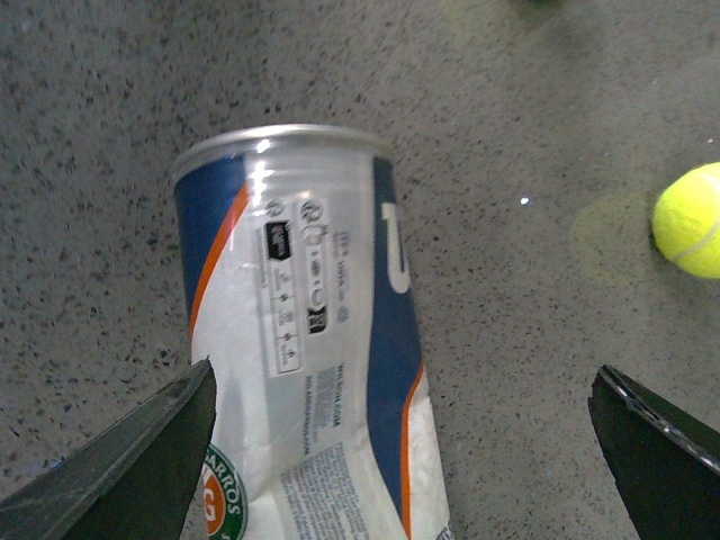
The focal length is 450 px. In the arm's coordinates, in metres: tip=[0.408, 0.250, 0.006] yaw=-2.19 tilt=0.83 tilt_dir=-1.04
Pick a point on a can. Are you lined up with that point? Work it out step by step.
Can: at (323, 452)
Spot straight below the gripper: (342, 374)
Gap right in the image ≈ -0.004 m
Gap up in the image ≈ -0.021 m
Image right, in the arm's axes = (cos(yaw), sin(yaw)) = (cos(-2.19), sin(-2.19)) = (-0.580, -0.814)
Image up, in the arm's axes = (-sin(yaw), cos(yaw)) = (0.814, -0.580)
Move = gap right × image right + gap up × image up = -0.004 × (-0.580, -0.814) + (-0.021) × (0.814, -0.580) = (-0.015, 0.015) m
New position = tip + move = (0.408, 0.250) + (-0.015, 0.015) = (0.393, 0.265) m
Distance to move = √((-0.015)² + 0.015²) = 0.021 m
Lined up (within 0.02 m)? 0.021 ≥ 0.02, so no
